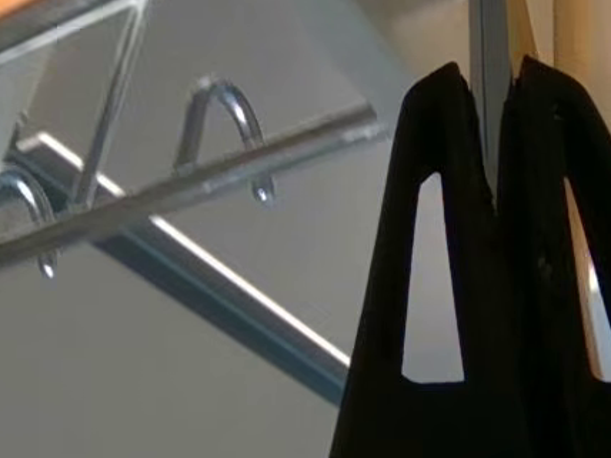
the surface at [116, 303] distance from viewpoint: 18.6 inches
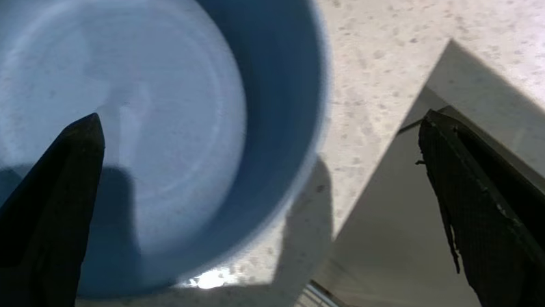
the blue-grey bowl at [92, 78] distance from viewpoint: 6.4 inches
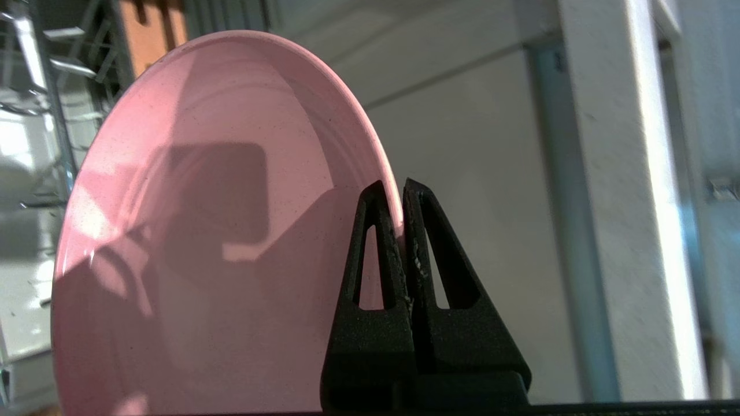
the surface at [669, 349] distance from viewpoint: 10.1 inches
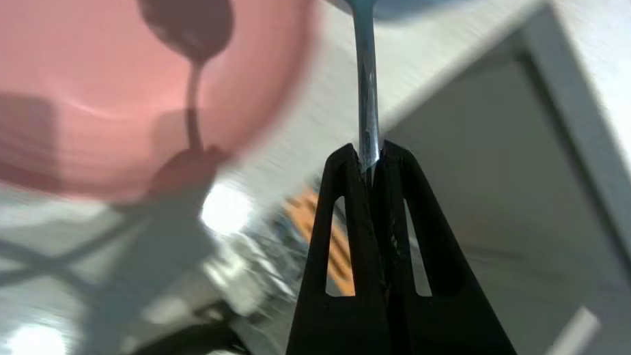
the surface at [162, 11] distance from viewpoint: 8.9 inches
